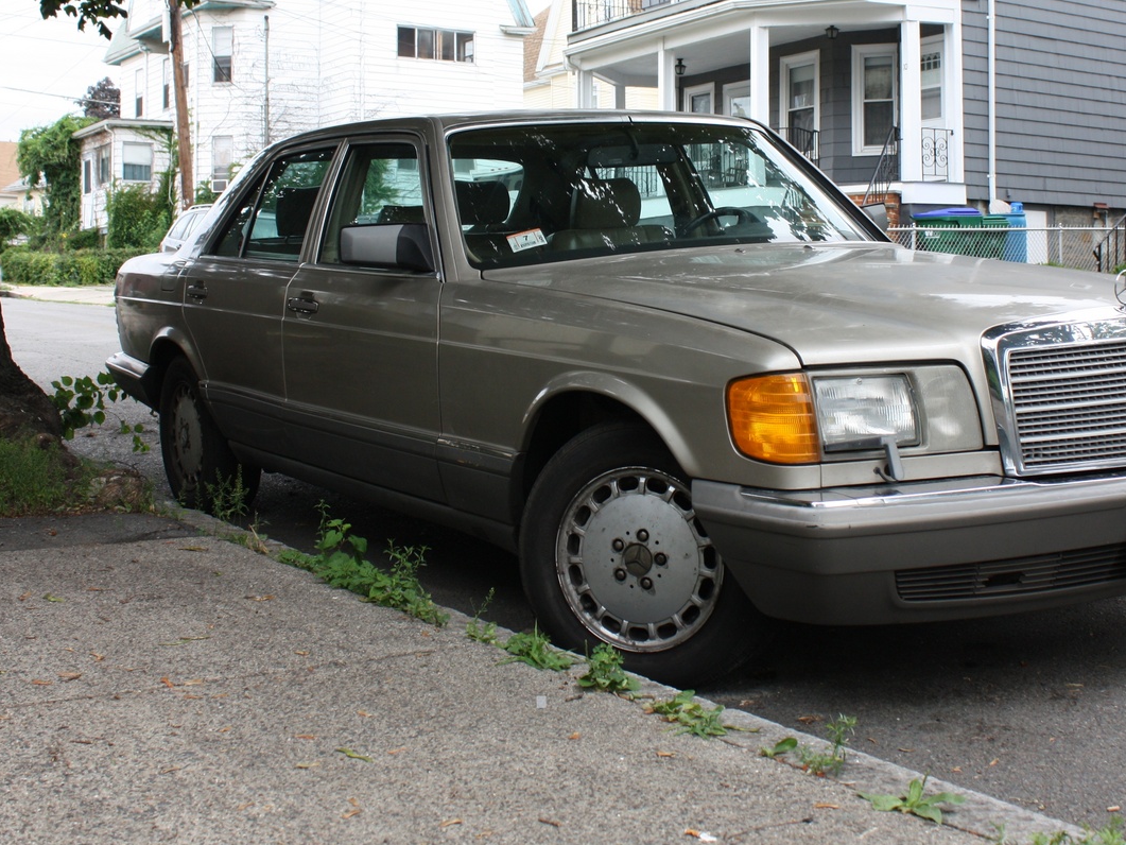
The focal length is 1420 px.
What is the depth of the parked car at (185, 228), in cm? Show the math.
Edges: (200, 204), (164, 252)
Real size ≈ 32.6 cm
Size in pixels = √((200 − 164)² + (252 − 204)²) = 60 px
Distance = focal length × real size / size in pixels = 1420 × 32.6 / 60 = 771.5 cm
